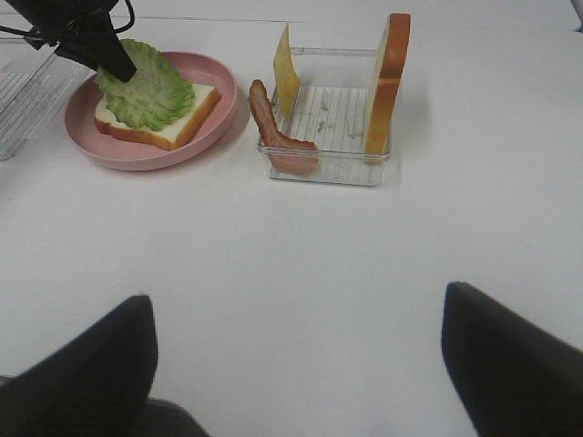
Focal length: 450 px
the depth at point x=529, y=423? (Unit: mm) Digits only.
82
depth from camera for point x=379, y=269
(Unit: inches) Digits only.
16.2
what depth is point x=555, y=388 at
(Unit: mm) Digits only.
74
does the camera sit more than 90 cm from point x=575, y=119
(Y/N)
N.
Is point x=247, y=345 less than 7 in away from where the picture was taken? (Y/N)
N.
